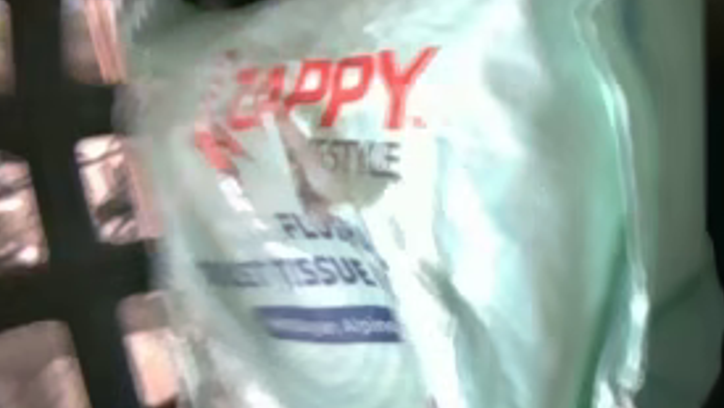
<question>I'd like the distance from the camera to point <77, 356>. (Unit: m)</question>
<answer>0.145 m</answer>
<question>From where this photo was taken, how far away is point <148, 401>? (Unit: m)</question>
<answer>0.149 m</answer>
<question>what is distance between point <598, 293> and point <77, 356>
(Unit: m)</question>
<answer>0.098 m</answer>
